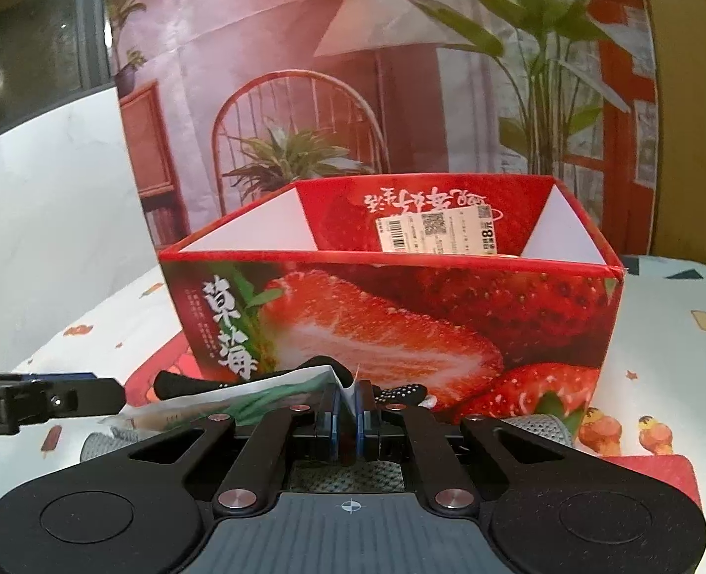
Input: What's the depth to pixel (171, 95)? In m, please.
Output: ~0.758 m.
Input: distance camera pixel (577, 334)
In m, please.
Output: ~0.168 m.
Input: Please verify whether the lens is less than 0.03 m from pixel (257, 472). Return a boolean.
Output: False
